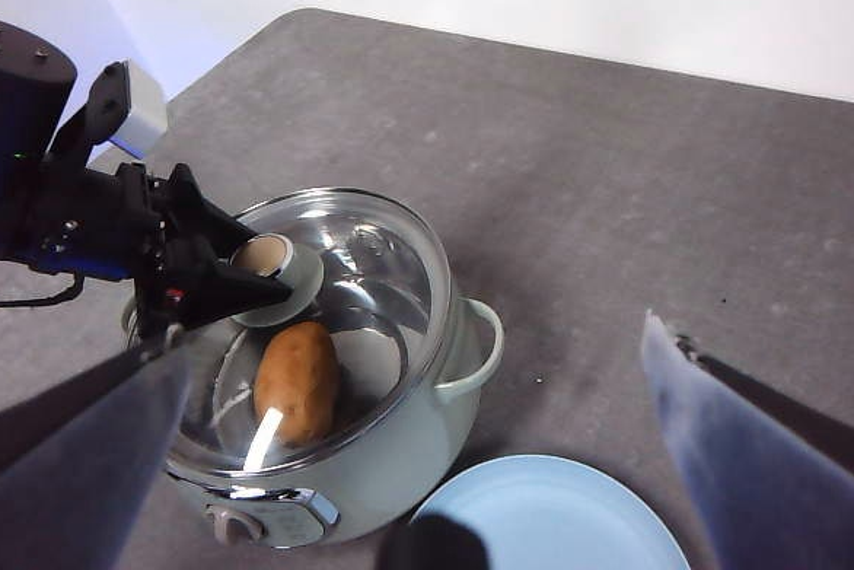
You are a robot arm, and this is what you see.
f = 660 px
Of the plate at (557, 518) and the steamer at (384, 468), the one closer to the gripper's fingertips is the steamer.
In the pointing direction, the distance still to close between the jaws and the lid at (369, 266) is 0.390 metres.
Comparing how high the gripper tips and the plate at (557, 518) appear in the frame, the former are higher.
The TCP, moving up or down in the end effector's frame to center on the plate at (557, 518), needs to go 0.288 metres down.
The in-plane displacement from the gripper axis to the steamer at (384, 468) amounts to 0.024 metres left and 0.232 metres down.
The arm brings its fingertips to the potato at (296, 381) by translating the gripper 0.089 metres left, 0.204 metres down and 0.278 metres forward.
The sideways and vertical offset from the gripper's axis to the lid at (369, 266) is 0.044 metres left and 0.167 metres down.
